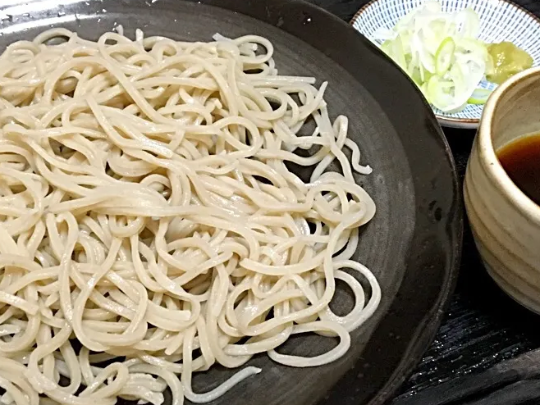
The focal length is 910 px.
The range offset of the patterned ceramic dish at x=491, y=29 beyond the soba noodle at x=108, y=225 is 9.5 centimeters.
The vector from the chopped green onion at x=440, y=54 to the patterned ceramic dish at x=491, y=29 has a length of 4.2 centimeters.
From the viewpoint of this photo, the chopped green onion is 39.5 centimeters away.
